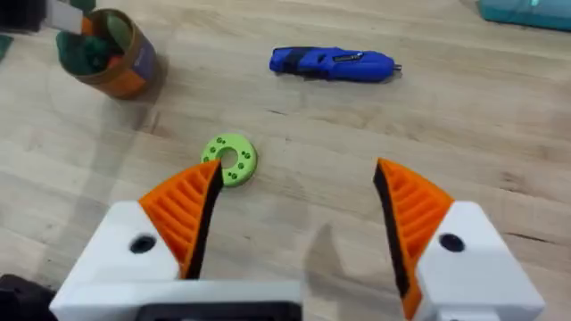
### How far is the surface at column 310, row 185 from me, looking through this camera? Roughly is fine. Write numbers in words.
Fifty-one centimetres.

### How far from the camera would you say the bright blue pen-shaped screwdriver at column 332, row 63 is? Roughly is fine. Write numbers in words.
Fifty-three centimetres.

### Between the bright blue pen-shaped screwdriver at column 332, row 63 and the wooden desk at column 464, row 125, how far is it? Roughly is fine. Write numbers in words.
Twenty-three centimetres.

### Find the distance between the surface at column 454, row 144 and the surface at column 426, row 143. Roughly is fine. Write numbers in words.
Four centimetres.

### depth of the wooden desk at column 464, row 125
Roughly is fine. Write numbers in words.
Fifty centimetres.

